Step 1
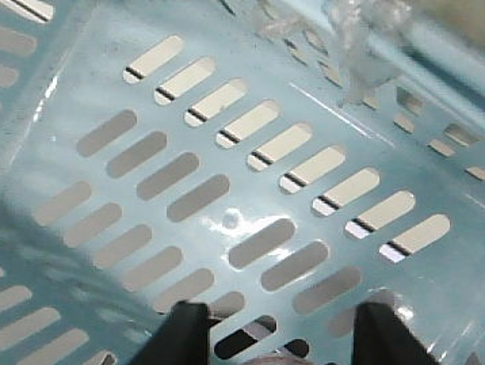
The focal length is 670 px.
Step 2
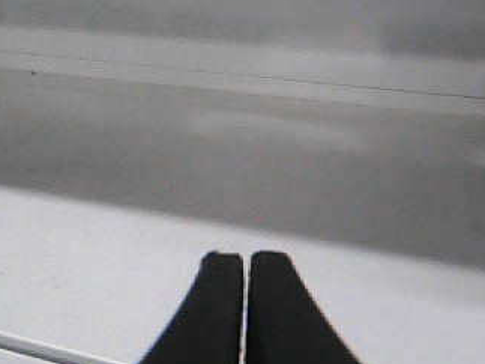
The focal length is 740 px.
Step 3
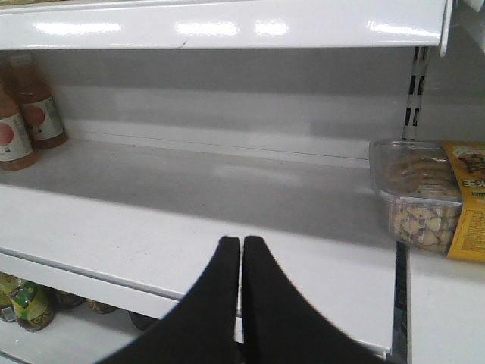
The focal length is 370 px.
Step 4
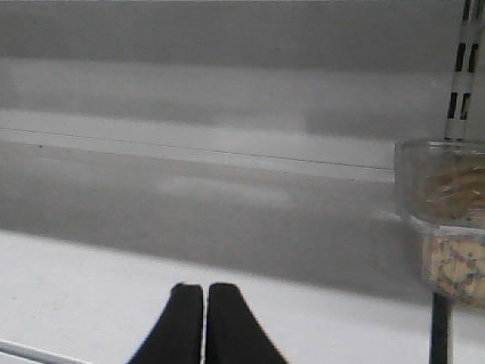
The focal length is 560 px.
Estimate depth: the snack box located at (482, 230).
Around 406 mm.
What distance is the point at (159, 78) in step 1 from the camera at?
Around 328 mm.
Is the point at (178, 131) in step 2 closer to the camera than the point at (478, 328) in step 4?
Nope.
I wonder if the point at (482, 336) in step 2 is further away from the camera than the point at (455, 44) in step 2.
Nope.
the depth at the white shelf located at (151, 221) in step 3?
Around 559 mm.
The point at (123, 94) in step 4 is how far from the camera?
Around 712 mm.
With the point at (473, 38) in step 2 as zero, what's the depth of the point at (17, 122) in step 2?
Around 113 mm.
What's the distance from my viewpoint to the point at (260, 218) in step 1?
Around 314 mm.
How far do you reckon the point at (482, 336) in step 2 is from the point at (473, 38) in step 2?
Around 271 mm.
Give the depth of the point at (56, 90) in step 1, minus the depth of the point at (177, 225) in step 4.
-258 mm.
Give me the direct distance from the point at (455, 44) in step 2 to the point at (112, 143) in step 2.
Around 308 mm.
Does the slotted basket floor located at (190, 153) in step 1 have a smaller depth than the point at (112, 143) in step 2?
Yep.
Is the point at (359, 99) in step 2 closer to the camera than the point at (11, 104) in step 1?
Nope.
